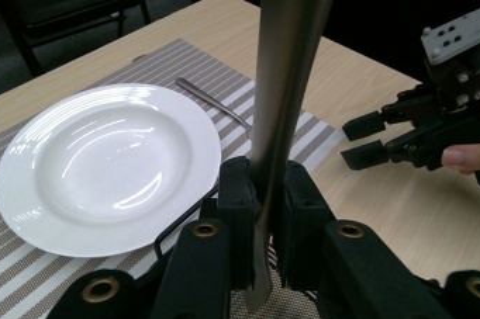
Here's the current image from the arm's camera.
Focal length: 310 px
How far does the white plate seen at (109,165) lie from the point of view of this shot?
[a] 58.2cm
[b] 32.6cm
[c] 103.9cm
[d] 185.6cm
[b]

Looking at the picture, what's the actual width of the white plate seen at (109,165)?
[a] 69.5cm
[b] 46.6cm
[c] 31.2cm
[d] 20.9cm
[d]

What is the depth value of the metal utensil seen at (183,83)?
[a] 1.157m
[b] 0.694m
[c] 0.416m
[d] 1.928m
[c]

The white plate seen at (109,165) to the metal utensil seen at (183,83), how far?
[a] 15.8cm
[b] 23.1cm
[a]

